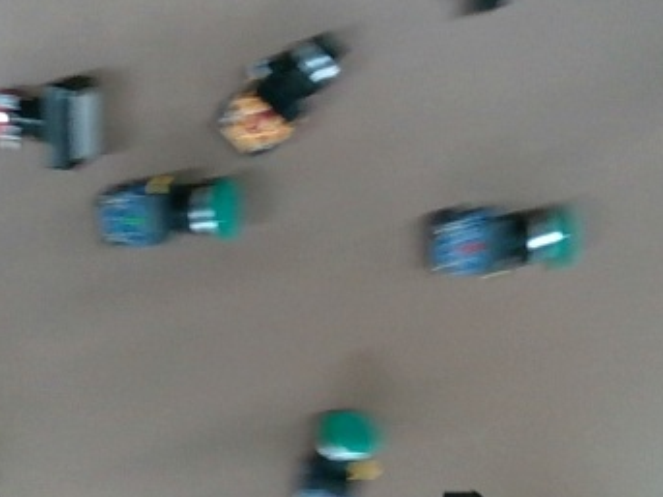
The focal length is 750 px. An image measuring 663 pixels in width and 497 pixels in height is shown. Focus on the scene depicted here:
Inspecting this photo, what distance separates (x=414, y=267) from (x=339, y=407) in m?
0.12

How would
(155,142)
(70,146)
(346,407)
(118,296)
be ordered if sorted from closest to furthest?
(70,146) < (155,142) < (118,296) < (346,407)

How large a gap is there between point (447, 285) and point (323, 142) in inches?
4.86

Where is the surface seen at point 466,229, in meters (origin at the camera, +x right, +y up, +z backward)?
(0.078, 0.011, -0.443)

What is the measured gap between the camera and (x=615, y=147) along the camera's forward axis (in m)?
0.45

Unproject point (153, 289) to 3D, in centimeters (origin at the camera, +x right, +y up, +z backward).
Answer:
(-11.7, -2.7, -48.5)

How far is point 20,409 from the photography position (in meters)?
0.52

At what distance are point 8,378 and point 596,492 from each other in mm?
426

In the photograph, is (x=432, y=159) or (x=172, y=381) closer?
(x=432, y=159)

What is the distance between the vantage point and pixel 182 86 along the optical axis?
0.43 metres

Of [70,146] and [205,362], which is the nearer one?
[70,146]

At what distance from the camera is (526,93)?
0.44 m

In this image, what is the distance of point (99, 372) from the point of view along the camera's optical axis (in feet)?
1.67

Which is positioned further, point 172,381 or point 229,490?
point 229,490

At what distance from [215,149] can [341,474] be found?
23.9cm

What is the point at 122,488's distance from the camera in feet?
1.80

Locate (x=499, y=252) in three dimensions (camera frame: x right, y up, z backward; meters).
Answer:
(0.098, -0.002, -0.447)

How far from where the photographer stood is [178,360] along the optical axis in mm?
507

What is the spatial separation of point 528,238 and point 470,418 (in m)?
0.15

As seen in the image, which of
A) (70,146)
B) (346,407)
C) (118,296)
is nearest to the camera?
(70,146)

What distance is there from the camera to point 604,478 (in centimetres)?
54.9

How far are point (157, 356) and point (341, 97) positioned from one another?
21.5 centimetres

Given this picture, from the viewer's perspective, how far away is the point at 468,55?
1.410 feet
